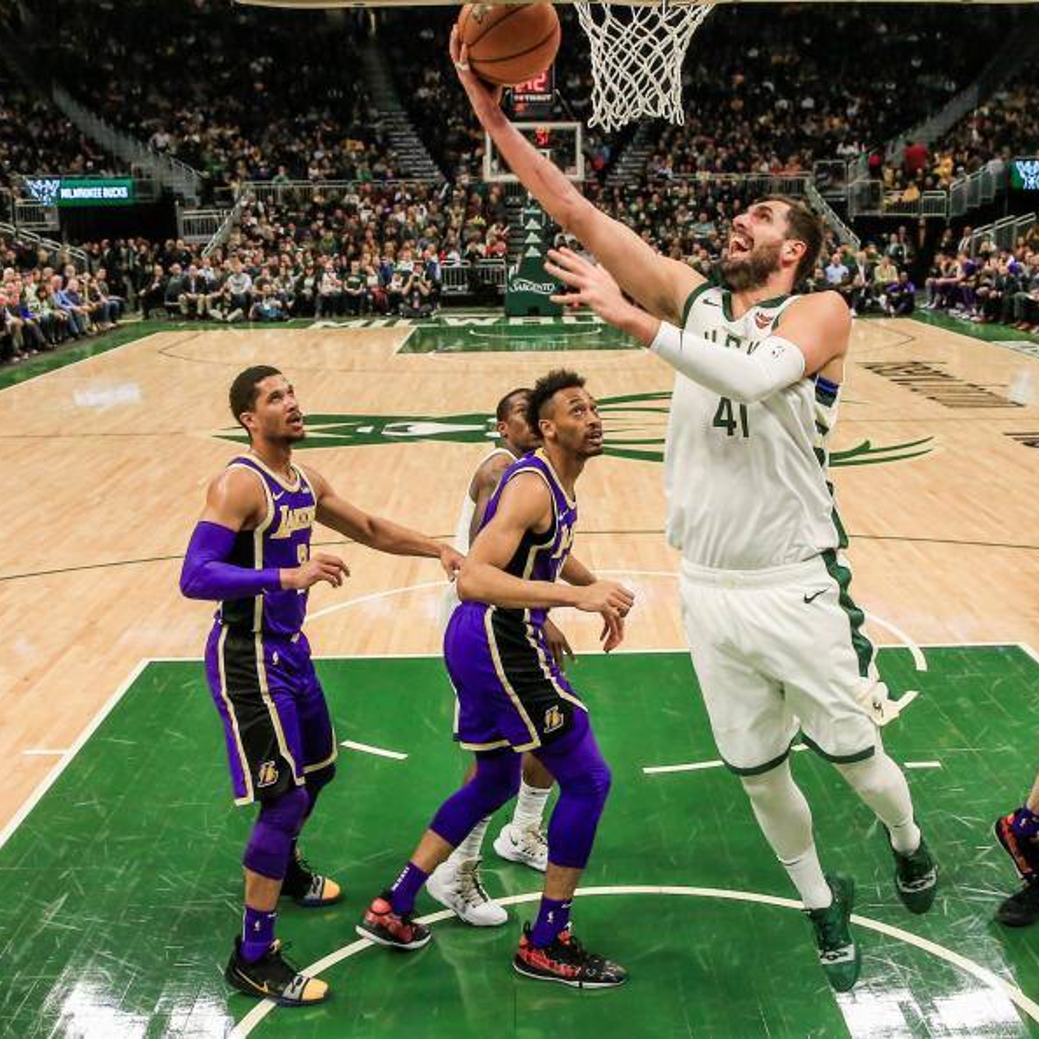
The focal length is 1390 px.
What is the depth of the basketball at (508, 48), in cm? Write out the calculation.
Edges: (456, 39), (561, 39)
Real size ≈ 30.8 cm
Size in the image = 561 - 456 = 105 px
Distance from the camera = focal length * real size / size in the image = 1390 * 30.8 / 105 = 407.7 cm
